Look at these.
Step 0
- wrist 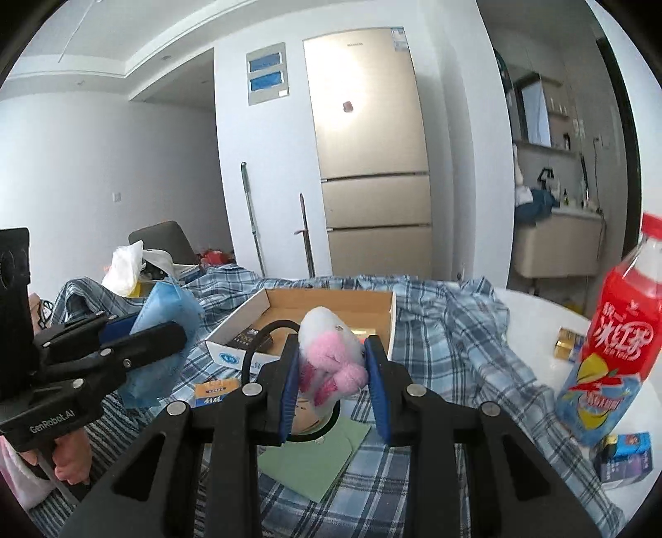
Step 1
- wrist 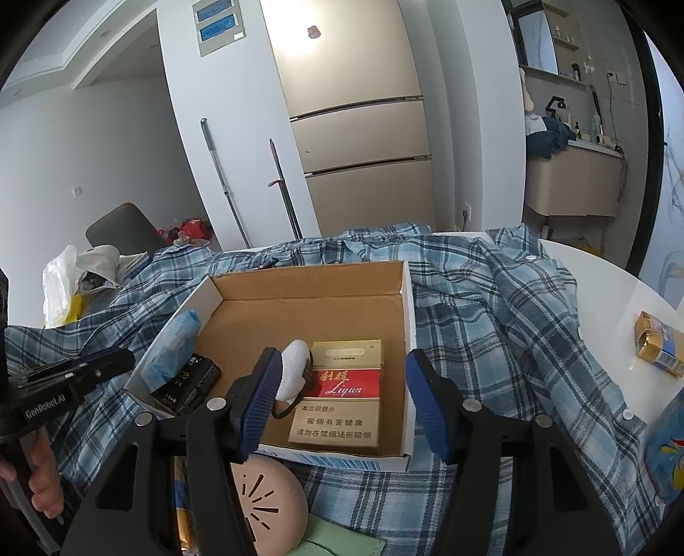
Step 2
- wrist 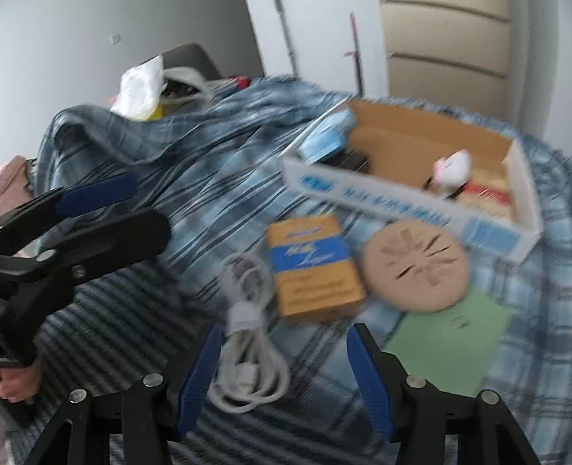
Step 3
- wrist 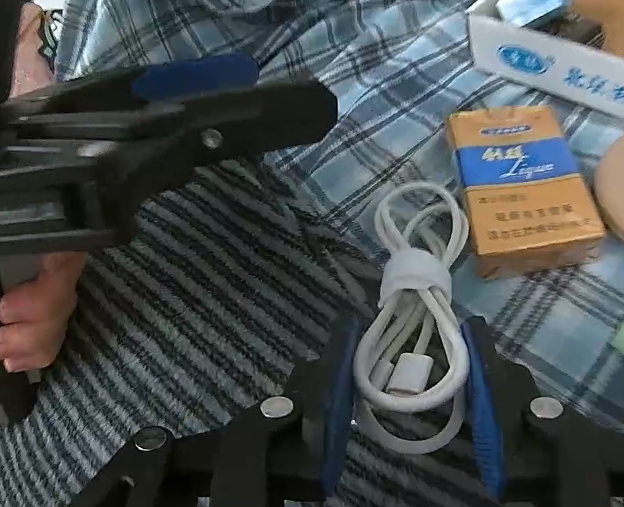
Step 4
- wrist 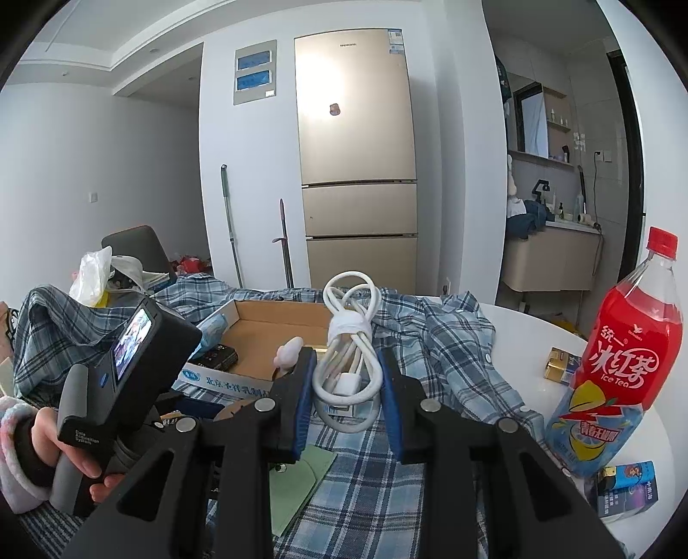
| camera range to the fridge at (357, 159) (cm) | 107 |
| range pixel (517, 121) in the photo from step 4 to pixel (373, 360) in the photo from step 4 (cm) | 287 |
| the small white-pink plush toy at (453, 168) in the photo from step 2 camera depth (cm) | 20 |
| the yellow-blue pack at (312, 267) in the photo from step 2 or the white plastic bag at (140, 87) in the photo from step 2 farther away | white plastic bag |
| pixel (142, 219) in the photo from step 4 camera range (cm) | 226 |
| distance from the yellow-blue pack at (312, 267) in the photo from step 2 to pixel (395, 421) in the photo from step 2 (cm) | 13 |
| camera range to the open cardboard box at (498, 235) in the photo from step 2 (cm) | 17 |
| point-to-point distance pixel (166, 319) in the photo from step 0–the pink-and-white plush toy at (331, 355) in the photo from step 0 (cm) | 9 |
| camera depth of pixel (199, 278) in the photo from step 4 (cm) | 57 |
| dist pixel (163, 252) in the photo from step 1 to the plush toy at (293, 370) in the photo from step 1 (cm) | 42 |
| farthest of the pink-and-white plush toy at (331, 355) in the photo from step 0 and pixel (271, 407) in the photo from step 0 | pink-and-white plush toy at (331, 355) in the photo from step 0 |
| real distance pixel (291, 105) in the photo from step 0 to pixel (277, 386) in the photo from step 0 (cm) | 189 |
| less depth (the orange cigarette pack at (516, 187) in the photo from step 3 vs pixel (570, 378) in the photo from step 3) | pixel (570, 378) in the photo from step 3 |
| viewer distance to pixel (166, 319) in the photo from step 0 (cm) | 12 |
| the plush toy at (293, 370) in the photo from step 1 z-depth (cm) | 16 |
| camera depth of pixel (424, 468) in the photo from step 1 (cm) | 13 |
